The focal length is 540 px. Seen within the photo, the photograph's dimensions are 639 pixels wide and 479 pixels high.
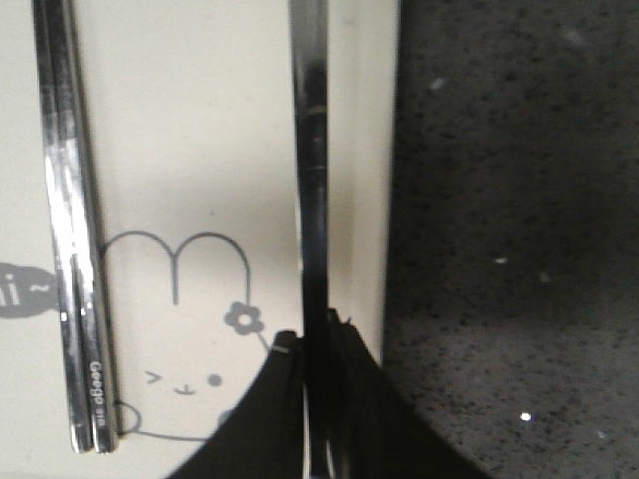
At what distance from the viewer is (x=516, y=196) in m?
0.158

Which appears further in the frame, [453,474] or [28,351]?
[28,351]

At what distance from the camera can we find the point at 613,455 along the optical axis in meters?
0.180

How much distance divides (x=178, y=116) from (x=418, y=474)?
0.118 m

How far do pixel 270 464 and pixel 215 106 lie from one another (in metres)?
0.107

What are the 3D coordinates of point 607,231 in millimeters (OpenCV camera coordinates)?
(84, -2, 160)

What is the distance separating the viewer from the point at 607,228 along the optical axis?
16.0cm

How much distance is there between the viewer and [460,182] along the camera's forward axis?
0.516 feet

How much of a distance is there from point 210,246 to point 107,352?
0.048 metres

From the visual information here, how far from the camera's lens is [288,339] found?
0.355ft

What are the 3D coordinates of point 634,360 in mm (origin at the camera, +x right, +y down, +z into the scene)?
(97, 37, 171)

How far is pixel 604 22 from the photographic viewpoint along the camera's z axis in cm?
14.6

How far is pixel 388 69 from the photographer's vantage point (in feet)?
0.457

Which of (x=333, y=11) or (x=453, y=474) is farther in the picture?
(x=333, y=11)

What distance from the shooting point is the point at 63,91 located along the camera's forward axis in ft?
0.486

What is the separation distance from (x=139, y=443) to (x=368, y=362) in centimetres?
11.5

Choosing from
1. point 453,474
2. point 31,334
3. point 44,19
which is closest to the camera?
point 453,474

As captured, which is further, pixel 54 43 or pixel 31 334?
pixel 31 334

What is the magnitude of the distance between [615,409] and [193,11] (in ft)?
0.576

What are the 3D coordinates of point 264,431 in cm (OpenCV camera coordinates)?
(-0.8, 2.7, 7.7)

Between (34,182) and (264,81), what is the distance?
0.243ft

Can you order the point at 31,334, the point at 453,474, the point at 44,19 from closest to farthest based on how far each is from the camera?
the point at 453,474 < the point at 44,19 < the point at 31,334

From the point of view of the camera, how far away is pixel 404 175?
6.17 inches
